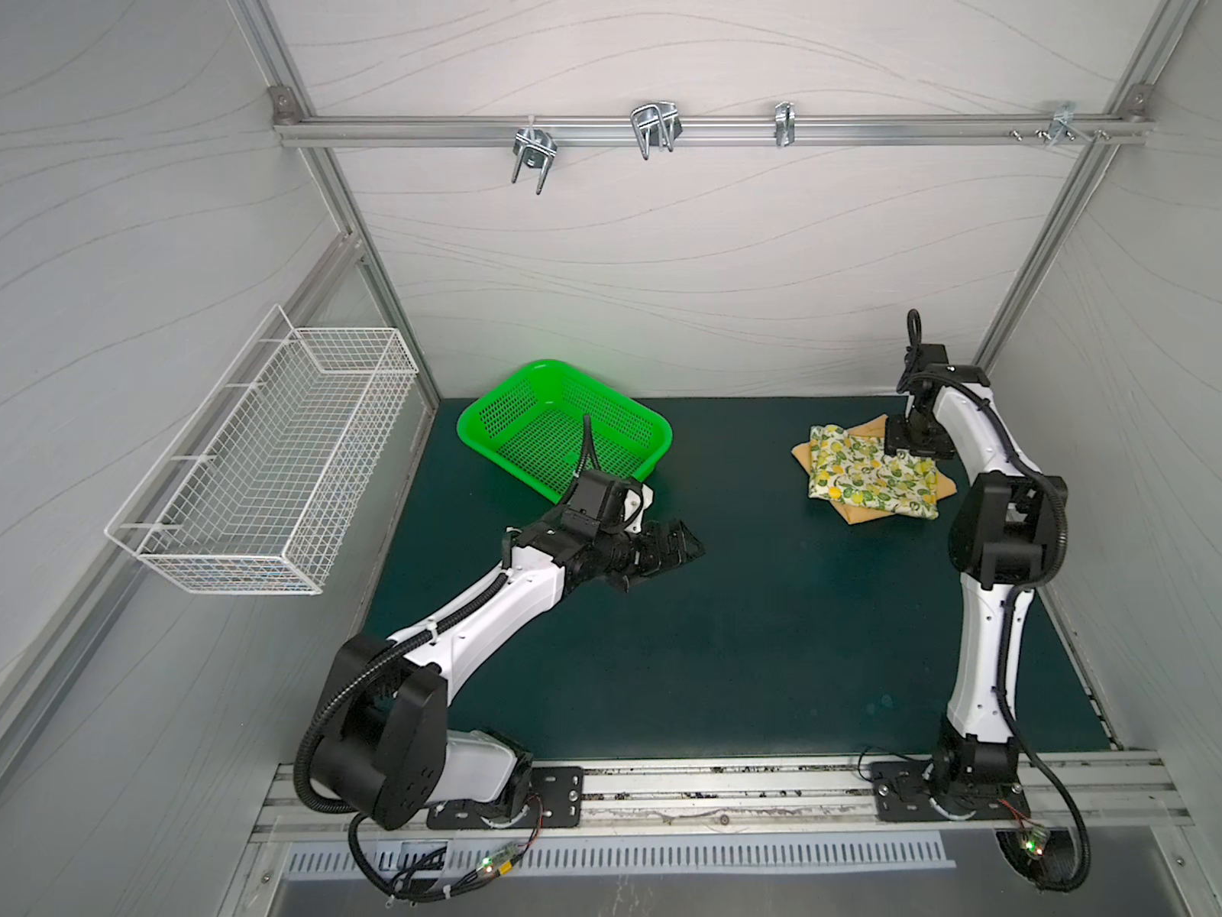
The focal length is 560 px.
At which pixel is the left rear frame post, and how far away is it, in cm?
(332, 184), 87.5 cm
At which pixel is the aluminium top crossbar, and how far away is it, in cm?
(1031, 125), 81.8 cm
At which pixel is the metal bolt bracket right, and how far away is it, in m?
(1065, 122), 0.785 m
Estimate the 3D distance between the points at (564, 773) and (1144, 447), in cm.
94.1
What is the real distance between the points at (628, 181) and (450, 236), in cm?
32.9
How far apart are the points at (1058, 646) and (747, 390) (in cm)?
73.3
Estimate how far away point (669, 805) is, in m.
0.750
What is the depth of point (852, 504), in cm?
102.7
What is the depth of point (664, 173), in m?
0.892
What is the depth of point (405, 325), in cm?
110.0
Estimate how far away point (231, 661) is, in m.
0.702
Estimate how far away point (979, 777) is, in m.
0.662
